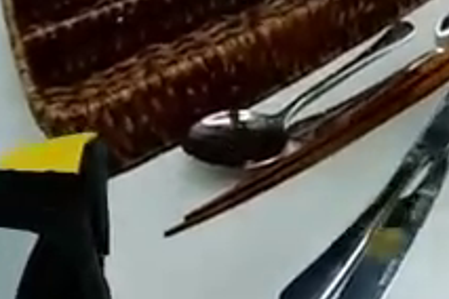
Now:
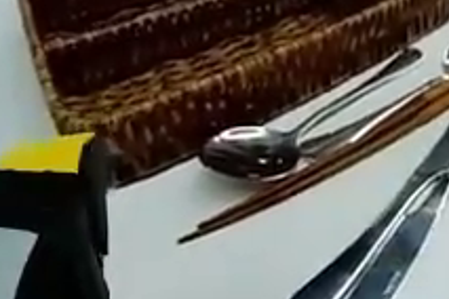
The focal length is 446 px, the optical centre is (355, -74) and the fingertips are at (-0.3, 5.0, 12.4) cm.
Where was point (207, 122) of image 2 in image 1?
[189, 107]
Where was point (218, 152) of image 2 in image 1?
[203, 138]
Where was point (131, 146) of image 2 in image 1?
[112, 135]
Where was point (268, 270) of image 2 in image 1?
[258, 262]
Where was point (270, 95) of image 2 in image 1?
[255, 76]
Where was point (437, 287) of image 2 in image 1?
[434, 275]
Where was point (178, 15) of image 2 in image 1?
out of view
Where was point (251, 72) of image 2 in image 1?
[233, 53]
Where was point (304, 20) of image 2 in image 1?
out of view
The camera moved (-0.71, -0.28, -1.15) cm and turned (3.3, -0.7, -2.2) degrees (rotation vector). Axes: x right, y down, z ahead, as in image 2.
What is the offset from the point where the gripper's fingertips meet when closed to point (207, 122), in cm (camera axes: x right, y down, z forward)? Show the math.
Match in image 1: (189, 107)
Lens distortion: too large to triangulate
Depth ≈ 21.2 cm
Right of the camera ≈ -7.9 cm
Down from the camera ≈ 10.4 cm
Offset = (right, down, depth) - fingertips = (-7.9, 10.4, 21.2) - (-0.3, 5.0, 12.4) = (-7.6, 5.4, 8.8) cm
Between the fingers? no
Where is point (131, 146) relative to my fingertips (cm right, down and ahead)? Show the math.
Match in image 1: (112, 135)
Lens distortion: too large to triangulate
Depth ≈ 17.8 cm
Right of the camera ≈ -10.9 cm
Down from the camera ≈ 10.7 cm
Offset = (right, down, depth) - fingertips = (-10.9, 10.7, 17.8) - (-0.3, 5.0, 12.4) = (-10.6, 5.7, 5.4) cm
Between the fingers? no
